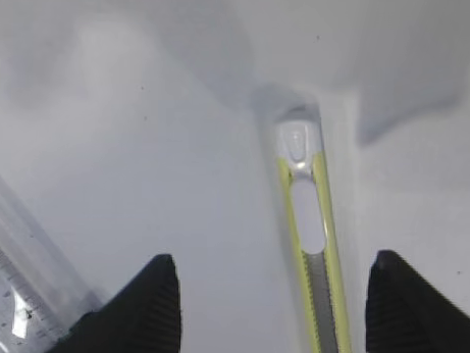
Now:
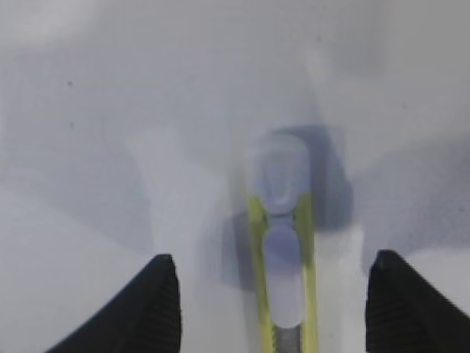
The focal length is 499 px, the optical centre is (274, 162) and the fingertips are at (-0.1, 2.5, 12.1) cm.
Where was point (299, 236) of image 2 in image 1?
[316, 186]
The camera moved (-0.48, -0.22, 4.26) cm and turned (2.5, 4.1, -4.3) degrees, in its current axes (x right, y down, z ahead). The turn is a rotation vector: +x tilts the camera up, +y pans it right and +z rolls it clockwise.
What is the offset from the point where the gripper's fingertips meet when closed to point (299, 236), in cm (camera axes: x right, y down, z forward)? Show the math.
Same point in image 1: (316, 186)
Lens distortion: small
Corrected for the turn = (316, 186) rotated by (-2.5, -4.1, 4.3) degrees = (278, 210)
Shift in y = 210 - 236 = -26 px
Pixels from centre = 210 - 162 = 48 px
Depth = (focal length * move down - pixels from centre * move ahead) / shift = (499 * (-0.22) - 48 * 4.26) / (-26) = (-109.78 - 204.48) / (-26) = -314.26 / (-26) = 12.1 cm
Right of the camera = (x - centre x) * depth / focal length = (299 - 274) * 12.1 / 499 = 0.6 cm
Down from the camera = (y - centre y) * depth / focal length = (236 - 162) * 12.1 / 499 = 1.8 cm
Offset = (right, down, depth) - fingertips = (0.6, 1.8, 12.1) - (-0.1, 2.5, 12.1) = (0.7, -0.7, 0.0) cm
Would the fingertips close on that exact spot? yes
